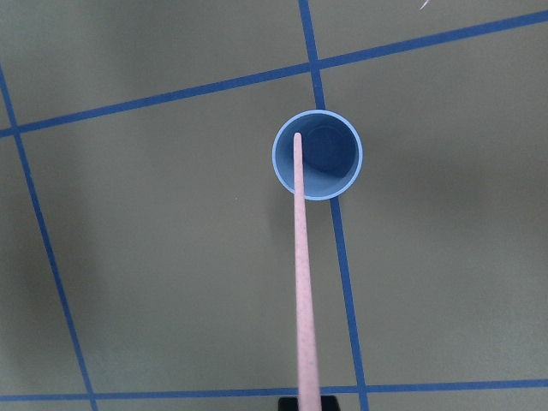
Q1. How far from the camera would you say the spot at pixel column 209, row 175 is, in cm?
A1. 48.3 cm or so.

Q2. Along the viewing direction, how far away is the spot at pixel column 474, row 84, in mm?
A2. 404 mm or so.

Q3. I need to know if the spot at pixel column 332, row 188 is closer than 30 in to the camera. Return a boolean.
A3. true

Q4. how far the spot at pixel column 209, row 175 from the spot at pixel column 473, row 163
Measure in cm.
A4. Roughly 29.7 cm in a straight line.

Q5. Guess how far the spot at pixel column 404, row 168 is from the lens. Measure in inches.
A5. It's 17.1 in away.

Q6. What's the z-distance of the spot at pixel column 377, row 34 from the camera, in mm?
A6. Somewhere near 413 mm.

